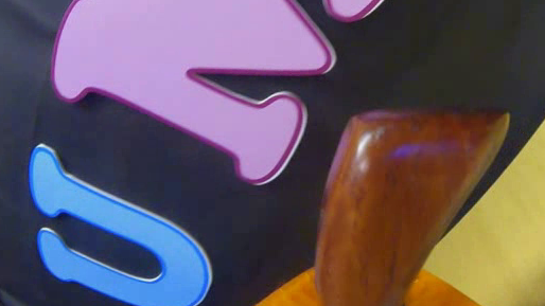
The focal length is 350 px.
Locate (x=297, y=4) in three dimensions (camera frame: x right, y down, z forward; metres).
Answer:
(0.018, -0.155, 0.287)

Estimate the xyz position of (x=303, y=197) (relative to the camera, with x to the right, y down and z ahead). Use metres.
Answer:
(0.037, 0.062, 0.411)

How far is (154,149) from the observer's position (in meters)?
0.37

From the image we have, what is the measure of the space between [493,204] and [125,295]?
63.0 cm

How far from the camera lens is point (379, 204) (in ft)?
0.21

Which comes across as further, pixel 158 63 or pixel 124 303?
pixel 124 303

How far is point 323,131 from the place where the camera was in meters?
0.36

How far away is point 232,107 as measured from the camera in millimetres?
339

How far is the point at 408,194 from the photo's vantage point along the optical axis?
0.06 m

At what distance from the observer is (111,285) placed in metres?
0.48

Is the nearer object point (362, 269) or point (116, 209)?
point (362, 269)

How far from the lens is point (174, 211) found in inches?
16.19

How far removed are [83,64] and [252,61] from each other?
0.19 meters

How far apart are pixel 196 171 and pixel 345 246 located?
0.33 metres

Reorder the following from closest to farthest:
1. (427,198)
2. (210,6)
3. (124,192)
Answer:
(427,198)
(210,6)
(124,192)

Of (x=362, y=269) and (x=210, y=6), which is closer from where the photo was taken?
(x=362, y=269)

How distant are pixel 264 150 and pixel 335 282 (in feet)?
0.96

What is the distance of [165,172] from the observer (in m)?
0.38

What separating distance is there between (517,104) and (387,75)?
0.21 meters

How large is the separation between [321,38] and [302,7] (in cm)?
3.9

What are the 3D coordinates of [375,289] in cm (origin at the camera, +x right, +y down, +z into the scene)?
(2.2, 3.8, 7.3)

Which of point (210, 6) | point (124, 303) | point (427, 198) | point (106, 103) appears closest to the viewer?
point (427, 198)

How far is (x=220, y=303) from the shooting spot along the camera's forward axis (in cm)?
51.1
